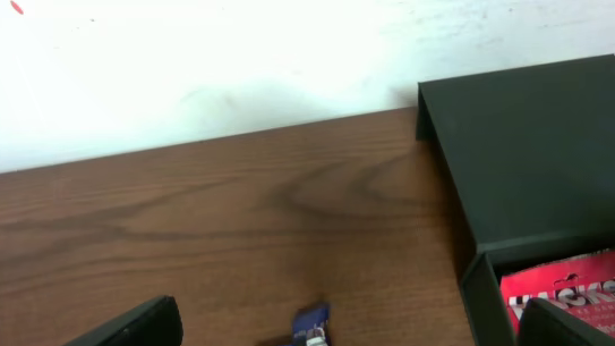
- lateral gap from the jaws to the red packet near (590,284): Right 0.182m.
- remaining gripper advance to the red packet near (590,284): 0.142m.
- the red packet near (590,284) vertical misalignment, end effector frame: Down 0.112m.
